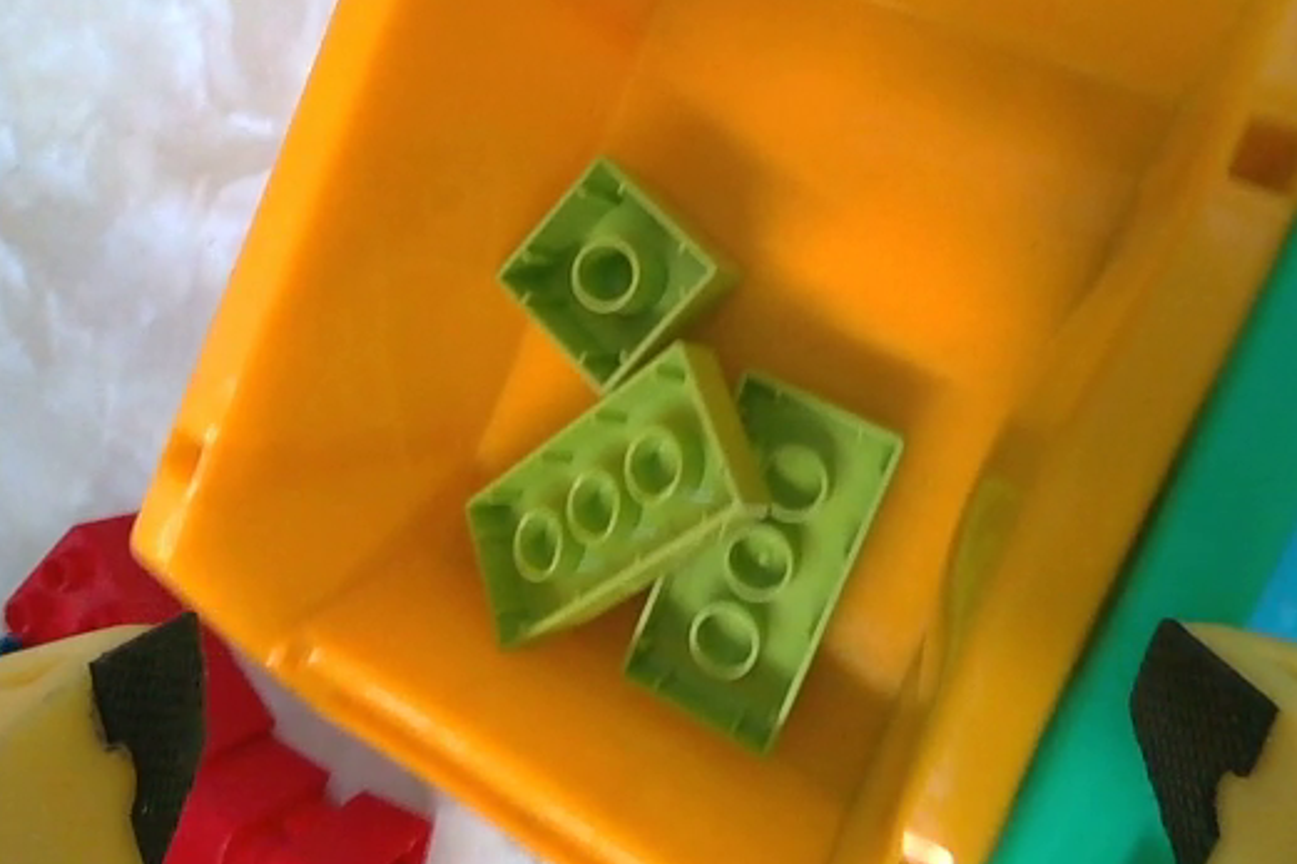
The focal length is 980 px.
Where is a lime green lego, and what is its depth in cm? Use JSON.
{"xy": [735, 623], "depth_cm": 18.2}
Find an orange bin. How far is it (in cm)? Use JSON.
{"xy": [984, 38], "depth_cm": 18.0}
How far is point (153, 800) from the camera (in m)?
0.086
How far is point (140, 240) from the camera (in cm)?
24.9
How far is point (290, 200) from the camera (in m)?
0.138
